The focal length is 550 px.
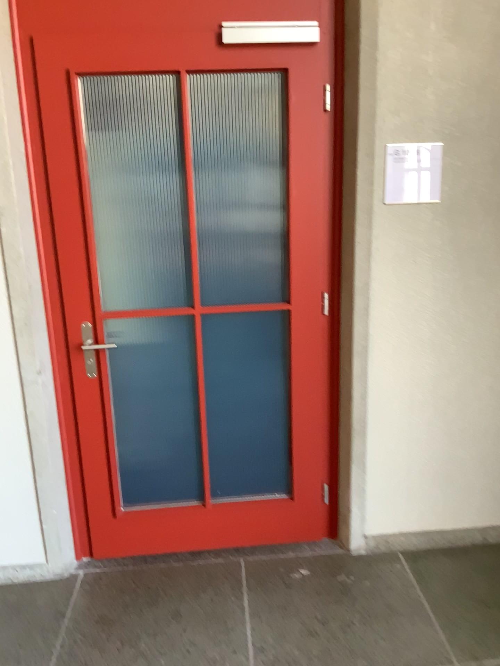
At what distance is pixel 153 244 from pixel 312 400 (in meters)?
1.34

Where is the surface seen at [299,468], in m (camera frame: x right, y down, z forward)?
(0.22, 0.62, 2.40)

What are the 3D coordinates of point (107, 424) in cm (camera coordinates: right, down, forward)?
(-59, 41, 229)

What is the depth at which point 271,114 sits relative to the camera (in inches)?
81.5

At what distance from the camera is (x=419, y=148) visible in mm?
2068

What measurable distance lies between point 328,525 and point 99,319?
53.7 inches

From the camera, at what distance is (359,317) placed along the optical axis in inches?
86.9

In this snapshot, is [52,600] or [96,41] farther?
[52,600]

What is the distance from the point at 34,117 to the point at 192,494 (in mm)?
1634

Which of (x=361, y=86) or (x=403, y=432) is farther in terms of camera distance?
(x=403, y=432)

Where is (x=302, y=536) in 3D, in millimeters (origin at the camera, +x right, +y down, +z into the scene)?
(240, 951, 2504)

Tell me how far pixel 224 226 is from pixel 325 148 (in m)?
0.49

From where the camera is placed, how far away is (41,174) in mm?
2002

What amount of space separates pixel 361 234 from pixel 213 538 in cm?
147

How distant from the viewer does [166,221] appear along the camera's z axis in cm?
223

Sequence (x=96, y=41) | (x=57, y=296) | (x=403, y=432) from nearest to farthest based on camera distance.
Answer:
(x=96, y=41) → (x=57, y=296) → (x=403, y=432)

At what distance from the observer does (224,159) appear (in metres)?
2.11

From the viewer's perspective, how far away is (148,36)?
196 centimetres

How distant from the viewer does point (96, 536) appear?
2428mm

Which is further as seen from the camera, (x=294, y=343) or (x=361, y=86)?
(x=294, y=343)

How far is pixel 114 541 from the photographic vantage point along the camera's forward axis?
7.99 ft

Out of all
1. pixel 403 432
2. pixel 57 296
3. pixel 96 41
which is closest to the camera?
pixel 96 41

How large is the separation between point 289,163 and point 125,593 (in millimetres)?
1821
